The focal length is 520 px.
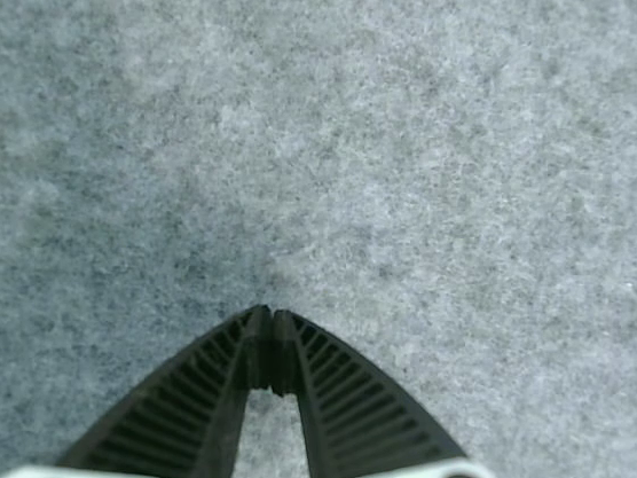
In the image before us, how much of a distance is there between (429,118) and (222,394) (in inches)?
3.60

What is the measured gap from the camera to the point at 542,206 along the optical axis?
5.72 inches

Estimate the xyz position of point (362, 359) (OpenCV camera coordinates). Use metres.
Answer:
(0.009, 0.024, 0.106)

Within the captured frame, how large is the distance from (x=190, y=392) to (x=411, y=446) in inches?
1.62

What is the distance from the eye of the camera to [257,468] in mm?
135

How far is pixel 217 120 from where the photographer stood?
14.0cm

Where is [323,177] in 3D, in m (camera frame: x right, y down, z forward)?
(0.001, -0.017, 0.141)

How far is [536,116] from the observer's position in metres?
0.146

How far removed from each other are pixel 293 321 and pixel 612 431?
0.094 meters

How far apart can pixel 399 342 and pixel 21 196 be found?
10.5 cm

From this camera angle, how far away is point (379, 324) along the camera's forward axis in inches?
5.53

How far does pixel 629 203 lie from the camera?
0.147 metres

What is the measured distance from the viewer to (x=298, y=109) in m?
0.141

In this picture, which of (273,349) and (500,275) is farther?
(500,275)

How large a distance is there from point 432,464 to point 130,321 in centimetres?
8.0

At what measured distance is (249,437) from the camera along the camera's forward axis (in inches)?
5.29

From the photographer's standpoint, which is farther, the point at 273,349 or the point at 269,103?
the point at 269,103

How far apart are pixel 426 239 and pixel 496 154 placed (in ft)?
0.102

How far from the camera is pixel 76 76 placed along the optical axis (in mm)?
138

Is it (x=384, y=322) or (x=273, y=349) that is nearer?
(x=273, y=349)

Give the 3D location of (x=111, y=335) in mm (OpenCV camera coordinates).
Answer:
(-50, 23, 127)
